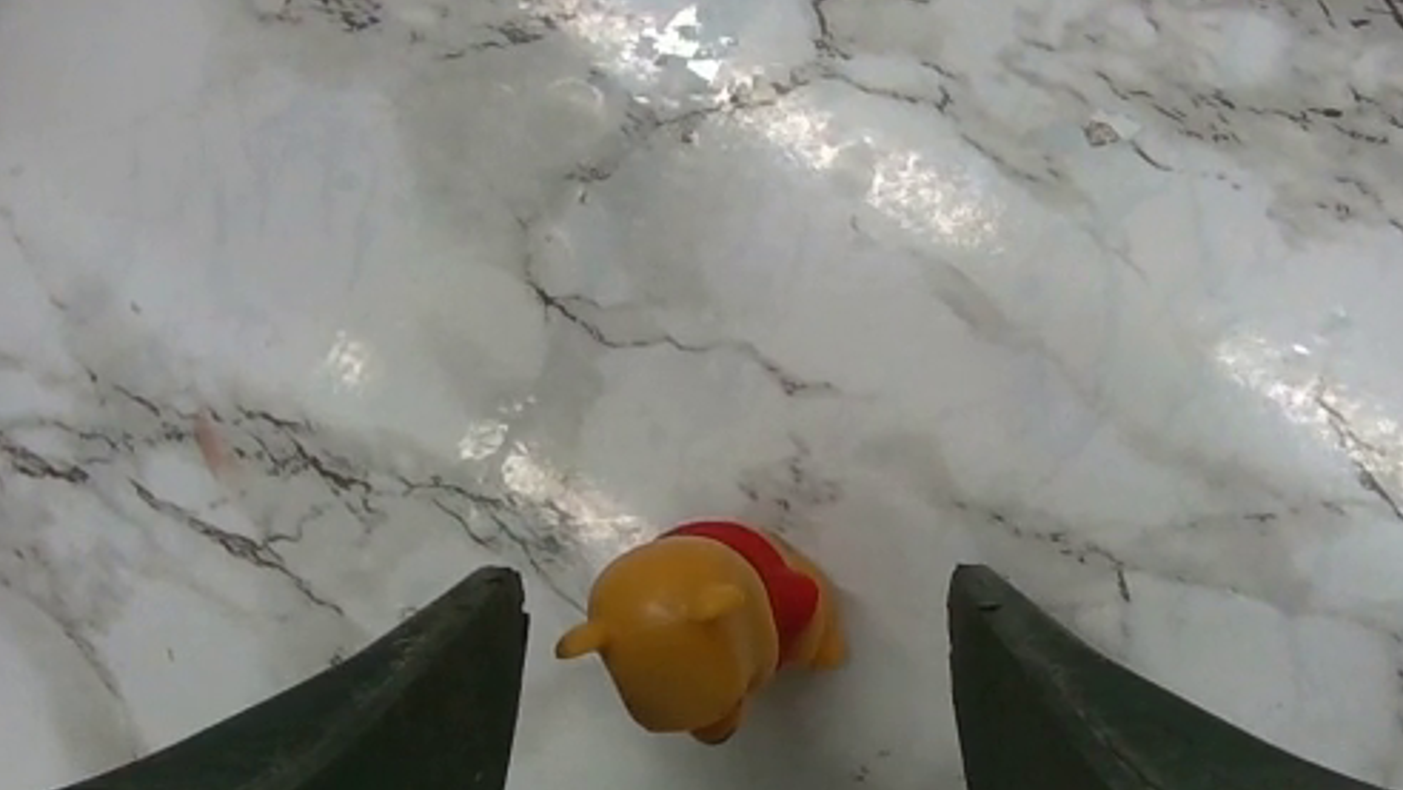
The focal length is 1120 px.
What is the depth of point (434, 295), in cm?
19.1
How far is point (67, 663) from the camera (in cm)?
21.0
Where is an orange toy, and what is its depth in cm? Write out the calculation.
Pixel: (702, 611)
Edge pixels: (645, 546), (746, 698)
Apparent span = √((746 − 645)² + (698 − 546)²) = 182 px
Physical span ≈ 2.3 cm
Distance from the camera = focal length × physical span ÷ apparent span = 1120 × 2.3 ÷ 182 = 14.2 cm
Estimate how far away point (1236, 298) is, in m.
0.166
